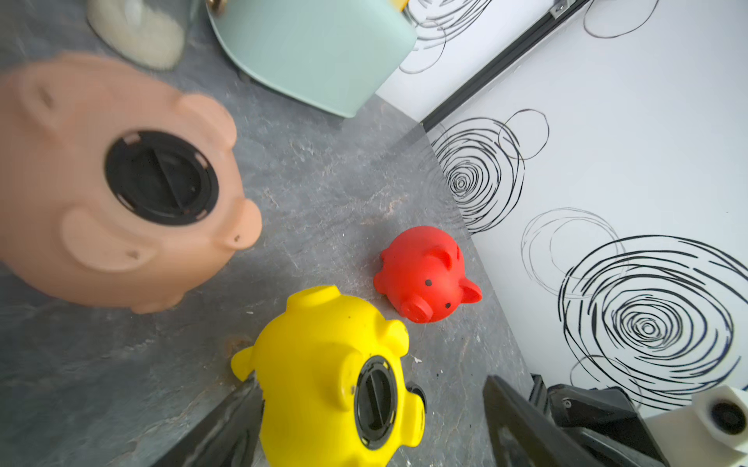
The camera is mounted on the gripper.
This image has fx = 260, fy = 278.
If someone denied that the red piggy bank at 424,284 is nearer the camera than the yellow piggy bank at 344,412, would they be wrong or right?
right
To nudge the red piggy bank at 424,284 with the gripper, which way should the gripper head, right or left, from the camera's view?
right
